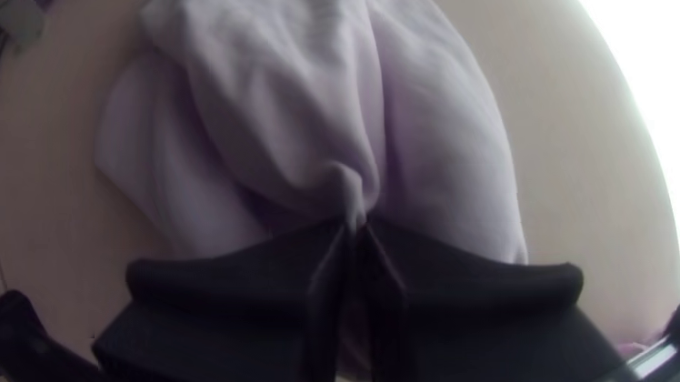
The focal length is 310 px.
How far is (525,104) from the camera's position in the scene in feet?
0.773

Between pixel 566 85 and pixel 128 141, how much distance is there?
15.34 inches

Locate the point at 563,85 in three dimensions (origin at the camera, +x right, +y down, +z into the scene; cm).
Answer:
(22.9, -9.9, 24.7)

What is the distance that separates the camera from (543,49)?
0.250m

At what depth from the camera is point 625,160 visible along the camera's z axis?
249 millimetres

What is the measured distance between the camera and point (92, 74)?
0.188m

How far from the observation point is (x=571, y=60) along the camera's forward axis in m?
0.255

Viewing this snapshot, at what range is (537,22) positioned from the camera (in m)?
0.256

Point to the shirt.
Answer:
[283,86]

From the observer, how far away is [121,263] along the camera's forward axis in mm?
177

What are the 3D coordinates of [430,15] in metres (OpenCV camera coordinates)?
(0.059, -0.113, 0.175)

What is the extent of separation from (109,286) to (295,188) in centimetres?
17.4

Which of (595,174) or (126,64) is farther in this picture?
(595,174)

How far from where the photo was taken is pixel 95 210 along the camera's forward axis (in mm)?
178

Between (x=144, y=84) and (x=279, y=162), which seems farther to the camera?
(x=144, y=84)

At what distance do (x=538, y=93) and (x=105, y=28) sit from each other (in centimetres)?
41.0

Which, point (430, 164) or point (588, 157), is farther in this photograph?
point (588, 157)

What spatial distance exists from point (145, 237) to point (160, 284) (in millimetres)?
178
